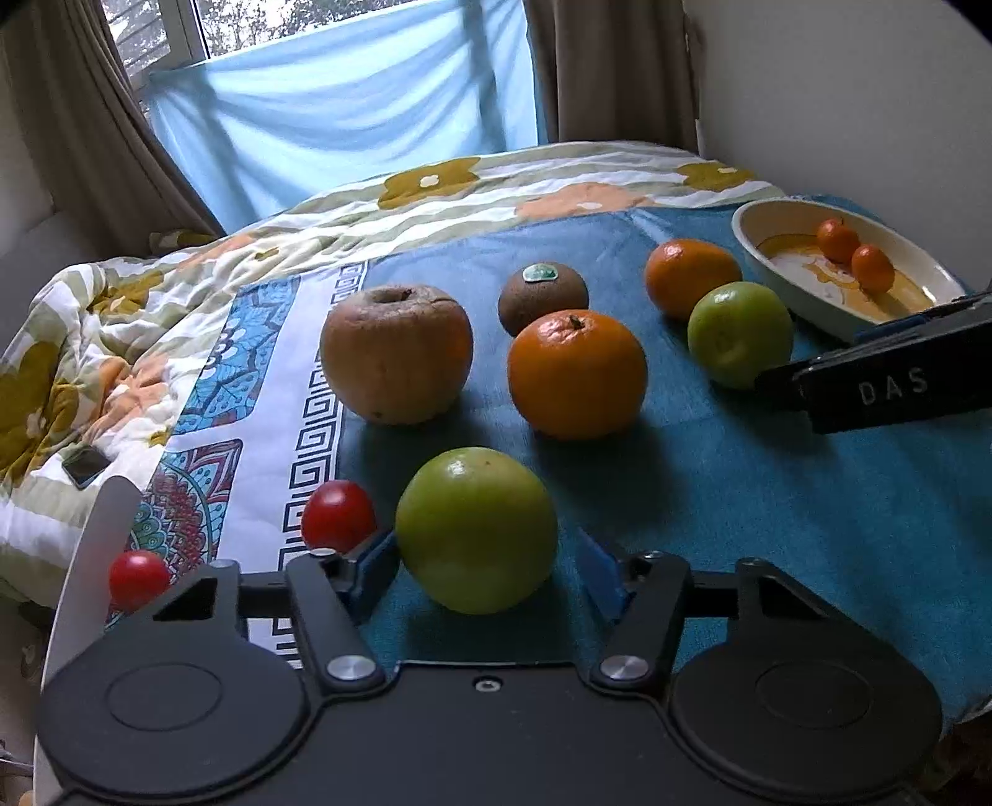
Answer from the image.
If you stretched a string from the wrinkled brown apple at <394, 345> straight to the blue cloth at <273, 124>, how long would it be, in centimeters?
161.1 cm

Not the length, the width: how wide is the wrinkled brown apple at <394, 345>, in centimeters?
7.1 cm

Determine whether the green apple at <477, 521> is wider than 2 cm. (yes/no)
Yes

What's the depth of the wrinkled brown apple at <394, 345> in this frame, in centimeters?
19.3 cm

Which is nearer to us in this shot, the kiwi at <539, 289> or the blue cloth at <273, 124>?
The kiwi

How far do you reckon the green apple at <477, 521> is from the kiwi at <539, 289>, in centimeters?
15.1 cm

